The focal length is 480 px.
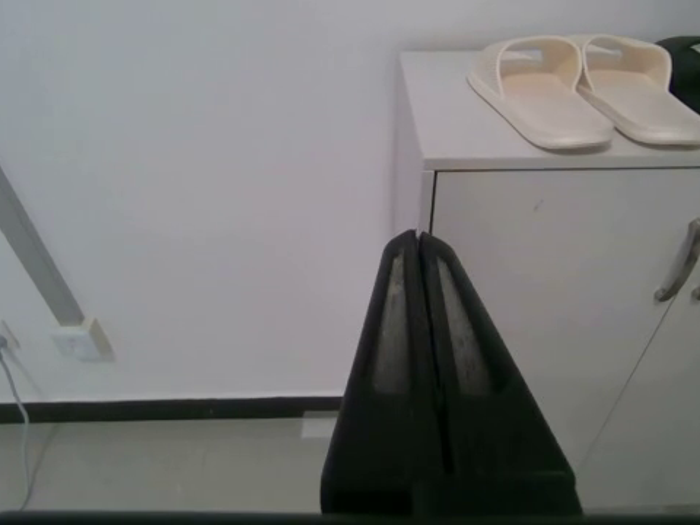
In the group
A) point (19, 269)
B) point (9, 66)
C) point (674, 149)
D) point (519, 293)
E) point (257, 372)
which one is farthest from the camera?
point (257, 372)

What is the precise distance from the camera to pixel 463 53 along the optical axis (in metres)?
0.481

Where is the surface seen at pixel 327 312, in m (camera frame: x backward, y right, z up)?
(-0.734, -0.036, -0.077)

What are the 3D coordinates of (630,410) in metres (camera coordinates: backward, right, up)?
(-0.497, 0.308, -0.163)

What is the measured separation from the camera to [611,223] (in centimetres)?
33.7

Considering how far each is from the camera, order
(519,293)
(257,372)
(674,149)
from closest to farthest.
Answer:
(674,149) < (519,293) < (257,372)

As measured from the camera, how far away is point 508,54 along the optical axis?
14.38 inches

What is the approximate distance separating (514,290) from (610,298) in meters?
0.089

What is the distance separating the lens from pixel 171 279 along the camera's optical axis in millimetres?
692

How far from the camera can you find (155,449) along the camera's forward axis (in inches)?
33.80

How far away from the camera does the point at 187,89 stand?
1.733ft

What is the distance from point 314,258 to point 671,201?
0.444m

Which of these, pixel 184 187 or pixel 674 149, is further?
pixel 184 187

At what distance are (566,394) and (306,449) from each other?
0.521 m

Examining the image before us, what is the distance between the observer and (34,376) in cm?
83.0

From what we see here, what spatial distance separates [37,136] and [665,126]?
628mm

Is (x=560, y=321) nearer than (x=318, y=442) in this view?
Yes

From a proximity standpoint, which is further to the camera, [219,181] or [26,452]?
[26,452]

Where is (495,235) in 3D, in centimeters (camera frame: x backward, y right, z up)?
(-33.9, 10.5, 2.0)

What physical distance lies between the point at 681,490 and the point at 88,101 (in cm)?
91.7

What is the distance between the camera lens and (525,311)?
1.289 ft

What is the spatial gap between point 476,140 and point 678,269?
200 mm

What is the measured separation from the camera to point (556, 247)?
0.349m
